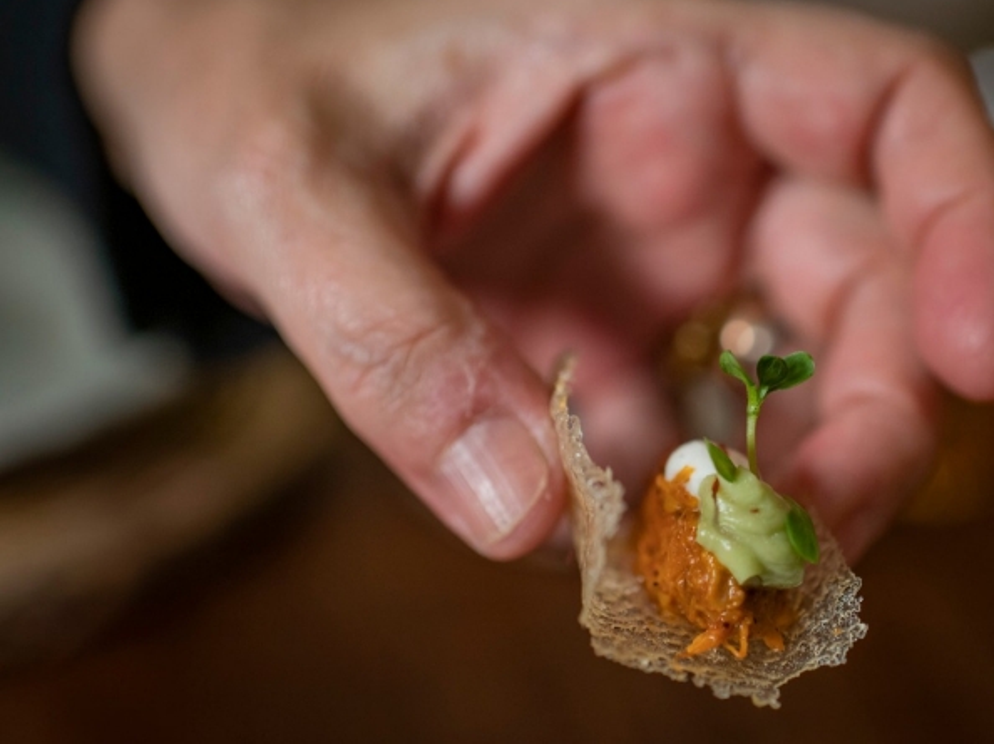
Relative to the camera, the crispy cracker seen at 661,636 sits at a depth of 7.4 inches.
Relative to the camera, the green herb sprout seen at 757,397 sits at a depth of 6.8 inches.
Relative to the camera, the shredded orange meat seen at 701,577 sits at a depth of 7.2 inches.
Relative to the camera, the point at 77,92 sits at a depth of 10.5 inches.
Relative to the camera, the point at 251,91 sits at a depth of 8.6 inches.
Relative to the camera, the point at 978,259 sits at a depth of 8.6 inches.
